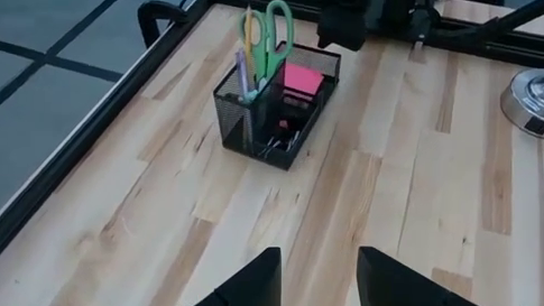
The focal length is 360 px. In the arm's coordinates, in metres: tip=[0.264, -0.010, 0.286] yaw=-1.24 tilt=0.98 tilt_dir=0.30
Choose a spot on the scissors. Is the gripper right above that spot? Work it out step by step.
Scissors: pixel (267, 58)
Where the gripper would land: below the image
Gap right in the image ≈ -0.029 m
Gap up in the image ≈ 0.377 m
Image right, in the arm's axes = (cos(yaw), sin(yaw)) = (cos(-1.24), sin(-1.24)) = (0.325, -0.946)
Image up, in the arm's axes = (-sin(yaw), cos(yaw)) = (0.946, 0.325)
Move = gap right × image right + gap up × image up = -0.029 × (0.325, -0.946) + 0.377 × (0.946, 0.325) = (0.347, 0.150) m
New position = tip + move = (0.264, -0.010) + (0.347, 0.150) = (0.611, 0.140) m
Distance to move = √(0.347² + 0.150²) = 0.378 m
Lined up (within 0.02 m)? 0.378 ≥ 0.02, so no
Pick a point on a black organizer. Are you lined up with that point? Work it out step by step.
Black organizer: pixel (249, 120)
Where the gripper would land: below the image
Gap right in the image ≈ -0.050 m
Gap up in the image ≈ 0.311 m
Image right, in the arm's axes = (cos(yaw), sin(yaw)) = (cos(-1.24), sin(-1.24)) = (0.325, -0.946)
Image up, in the arm's axes = (-sin(yaw), cos(yaw)) = (0.946, 0.325)
Move = gap right × image right + gap up × image up = -0.050 × (0.325, -0.946) + 0.311 × (0.946, 0.325) = (0.278, 0.148) m
New position = tip + move = (0.264, -0.010) + (0.278, 0.148) = (0.542, 0.138) m
Distance to move = √(0.278² + 0.148²) = 0.315 m
Lined up (within 0.02 m)? 0.315 ≥ 0.02, so no
